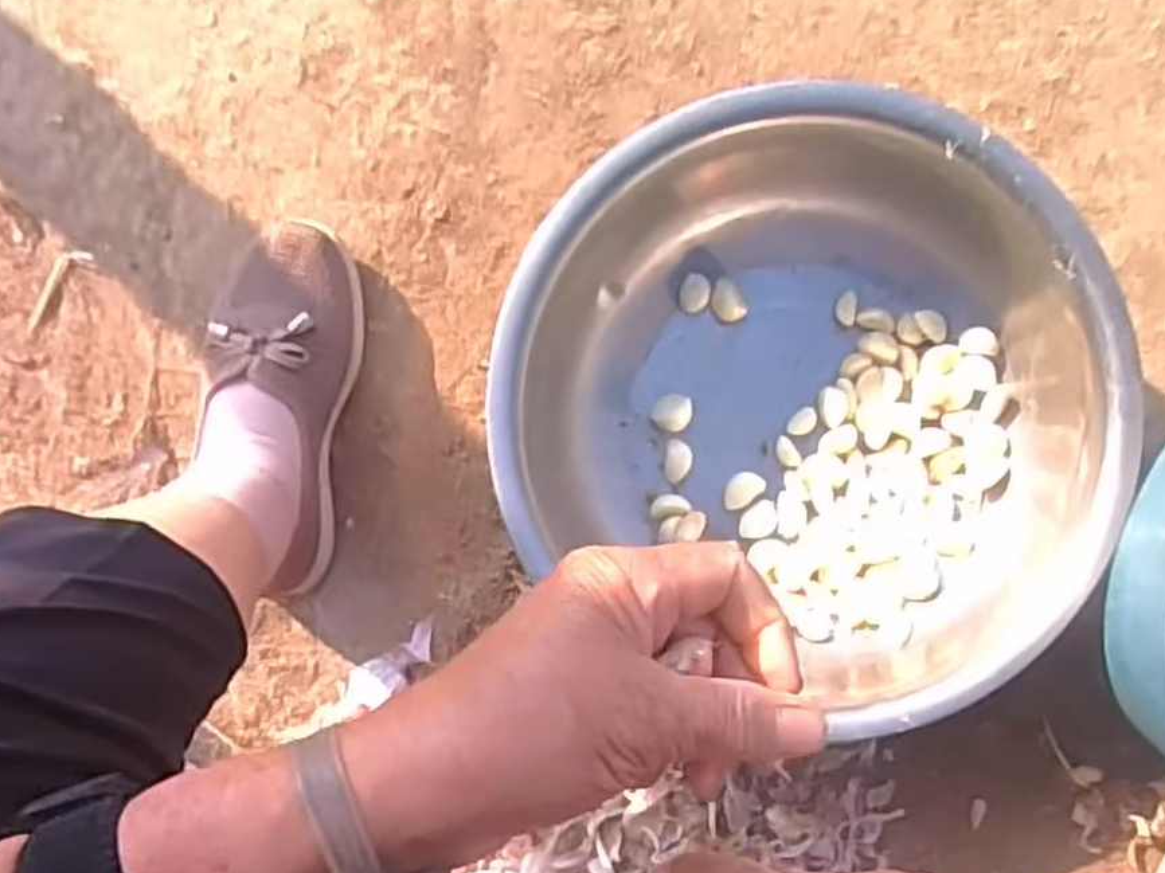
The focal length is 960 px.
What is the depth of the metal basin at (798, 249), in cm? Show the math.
Opposite edges: (486, 410), (1147, 410)
Physical size ~ 40.0 cm
Size in pixels = 1147 - 486 = 661 px
Depth = focal length * physical size / size in pixels = 960 * 40.0 / 661 = 58.1 cm
